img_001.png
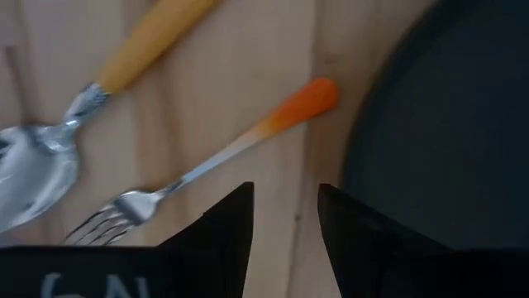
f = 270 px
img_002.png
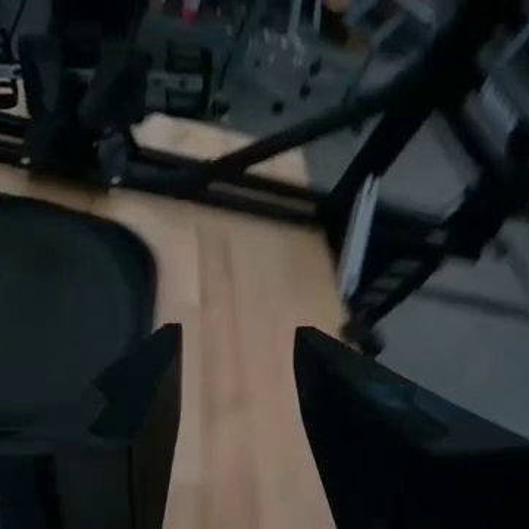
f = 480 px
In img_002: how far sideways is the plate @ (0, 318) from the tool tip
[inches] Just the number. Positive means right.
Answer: -8
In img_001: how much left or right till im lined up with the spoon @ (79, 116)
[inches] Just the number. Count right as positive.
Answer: -4
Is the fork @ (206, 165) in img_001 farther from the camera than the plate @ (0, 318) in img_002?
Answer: no
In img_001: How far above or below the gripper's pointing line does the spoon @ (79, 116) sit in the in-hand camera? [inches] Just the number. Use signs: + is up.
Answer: 1
